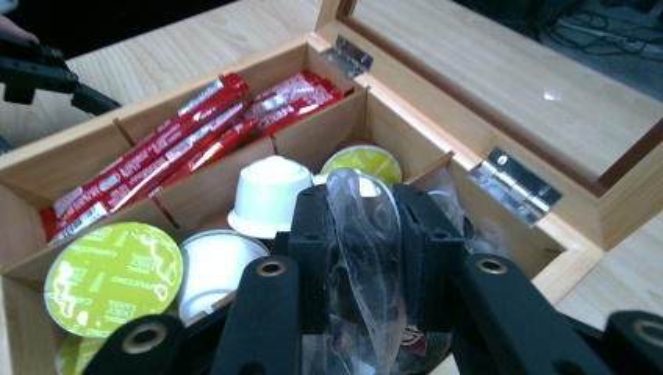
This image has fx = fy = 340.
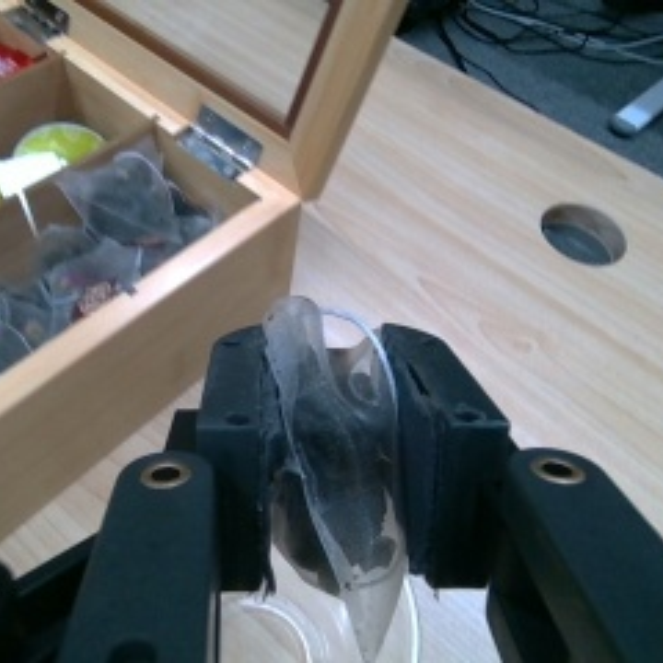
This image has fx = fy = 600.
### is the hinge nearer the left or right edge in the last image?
left

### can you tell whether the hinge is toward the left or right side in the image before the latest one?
right

